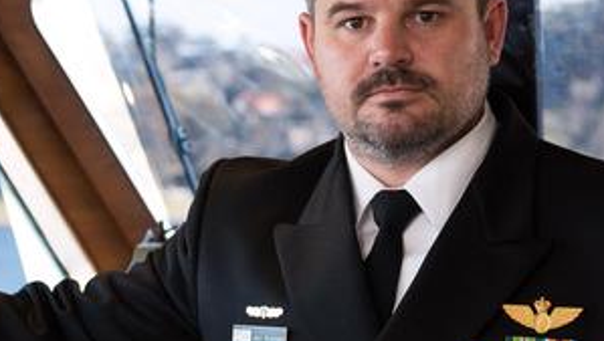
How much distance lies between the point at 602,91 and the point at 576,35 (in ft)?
0.70

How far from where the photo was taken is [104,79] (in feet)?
16.0

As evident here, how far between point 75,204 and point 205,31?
51 cm

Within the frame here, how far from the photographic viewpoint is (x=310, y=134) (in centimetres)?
523

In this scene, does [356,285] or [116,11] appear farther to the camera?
[116,11]

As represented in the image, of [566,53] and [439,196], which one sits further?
[566,53]

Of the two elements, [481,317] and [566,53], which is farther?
[566,53]

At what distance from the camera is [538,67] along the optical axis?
4.53 m

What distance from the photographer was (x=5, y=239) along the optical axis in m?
5.10

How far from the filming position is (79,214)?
16.1 ft

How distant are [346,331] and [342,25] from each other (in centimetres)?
37

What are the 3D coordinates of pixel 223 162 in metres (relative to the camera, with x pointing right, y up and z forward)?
(-0.11, 0.01, 2.83)

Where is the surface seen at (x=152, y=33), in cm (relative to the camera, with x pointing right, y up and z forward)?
(-35, 32, 480)

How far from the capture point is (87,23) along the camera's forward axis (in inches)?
188

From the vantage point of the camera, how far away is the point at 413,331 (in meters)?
2.46

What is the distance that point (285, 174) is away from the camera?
9.02 feet

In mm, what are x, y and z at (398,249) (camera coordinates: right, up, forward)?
(118, -96, 2532)

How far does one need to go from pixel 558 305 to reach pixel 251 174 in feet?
1.63

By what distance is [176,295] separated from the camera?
8.95ft

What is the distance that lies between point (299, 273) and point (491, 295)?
0.25 meters

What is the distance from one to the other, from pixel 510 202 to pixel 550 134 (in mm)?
2424
